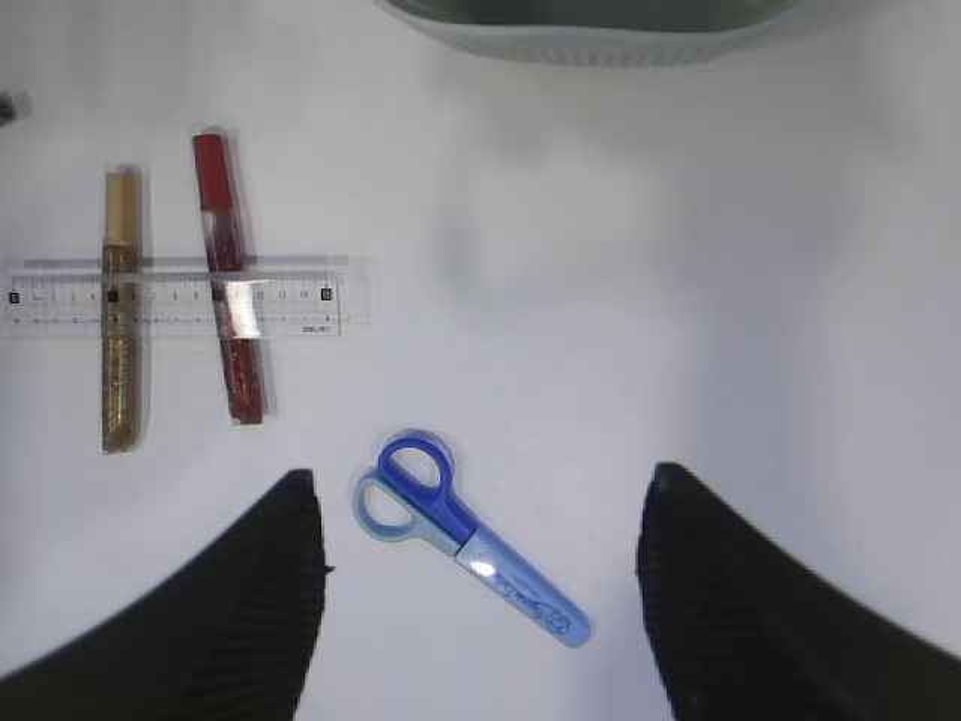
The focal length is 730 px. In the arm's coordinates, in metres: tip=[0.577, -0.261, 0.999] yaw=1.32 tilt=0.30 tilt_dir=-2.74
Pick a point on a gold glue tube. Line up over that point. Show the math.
Gold glue tube: at (122, 239)
Going straight down, the gripper lands at: (554, 304)
Offset right in the image ≈ -0.196 m
Offset up in the image ≈ 0.025 m
Image right, in the arm's axes = (cos(yaw), sin(yaw)) = (cos(1.32), sin(1.32)) = (0.248, 0.969)
Image up, in the arm's axes = (-sin(yaw), cos(yaw)) = (-0.969, 0.248)
Move = offset right × image right + offset up × image up = -0.196 × (0.248, 0.969) + 0.025 × (-0.969, 0.248) = (-0.073, -0.184) m
Goal = tip + move = (0.577, -0.261) + (-0.073, -0.184) = (0.504, -0.445) m
Distance to move = √((-0.073)² + (-0.184)²) = 0.198 m
Lined up before moving (within 0.02 m)? 0.198 ≥ 0.02, so no
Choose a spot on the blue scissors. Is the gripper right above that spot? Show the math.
Blue scissors: at (442, 518)
Going straight down, the gripper lands at: (554, 304)
Offset right in the image ≈ -0.048 m
Offset up in the image ≈ -0.098 m
Image right, in the arm's axes = (cos(yaw), sin(yaw)) = (cos(1.32), sin(1.32)) = (0.248, 0.969)
Image up, in the arm's axes = (-sin(yaw), cos(yaw)) = (-0.969, 0.248)
Move = offset right × image right + offset up × image up = -0.048 × (0.248, 0.969) + (-0.098) × (-0.969, 0.248) = (0.083, -0.071) m
Goal = tip + move = (0.577, -0.261) + (0.083, -0.071) = (0.660, -0.332) m
Distance to move = √(0.083² + (-0.071)²) = 0.109 m
Lined up (within 0.02 m)? 0.109 ≥ 0.02, so no
